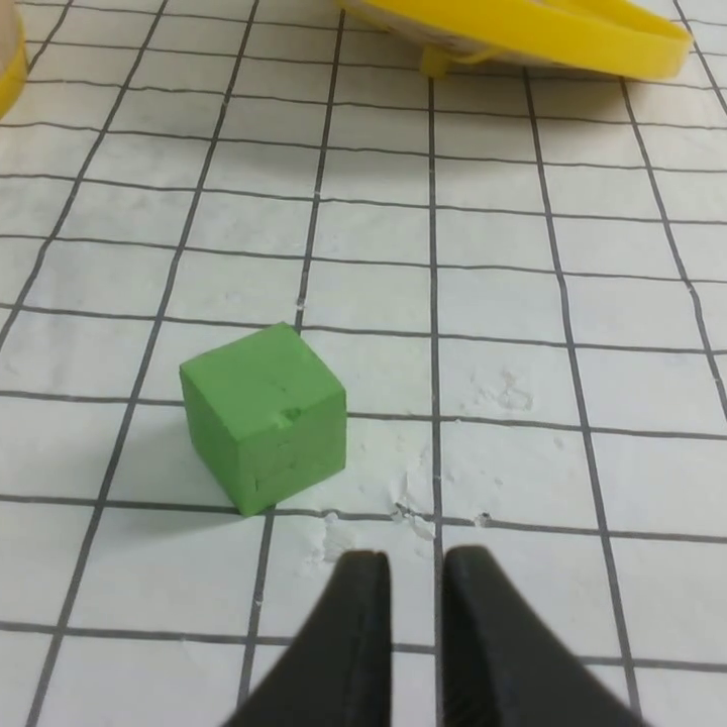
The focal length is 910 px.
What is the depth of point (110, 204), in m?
0.369
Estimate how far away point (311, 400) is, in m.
0.246
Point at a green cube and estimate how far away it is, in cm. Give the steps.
Position in the image: (266, 417)
Edge pixels: (229, 343), (305, 488)
Apparent size = √((305 − 229)² + (488 − 343)²) = 164 px
Actual size ≈ 4.7 cm
Distance from the camera = focal length × actual size / apparent size = 910 × 4.7 / 164 = 26.1 cm
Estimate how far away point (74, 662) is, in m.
0.228
